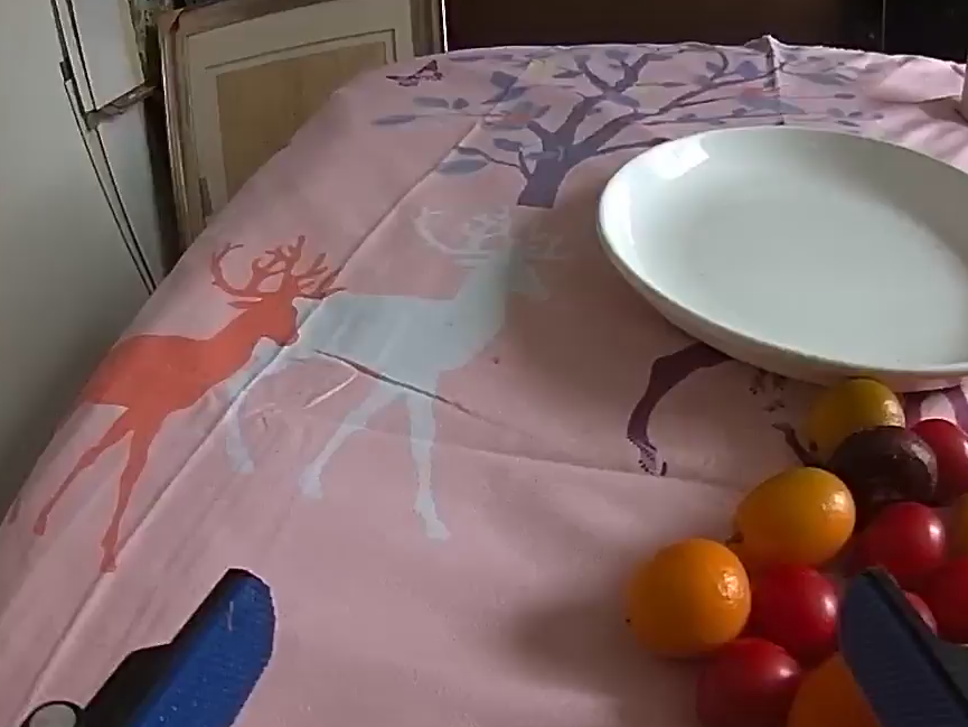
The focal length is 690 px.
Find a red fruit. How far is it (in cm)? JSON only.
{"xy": [966, 595], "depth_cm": 18.1}
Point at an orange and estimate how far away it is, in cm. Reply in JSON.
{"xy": [692, 589], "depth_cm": 18.7}
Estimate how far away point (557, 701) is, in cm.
18.9
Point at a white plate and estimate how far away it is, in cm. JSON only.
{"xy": [817, 255], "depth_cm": 36.3}
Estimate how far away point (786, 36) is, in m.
1.195
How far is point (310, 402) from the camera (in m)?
0.294
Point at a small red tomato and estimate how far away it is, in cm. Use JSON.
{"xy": [748, 681], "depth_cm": 16.9}
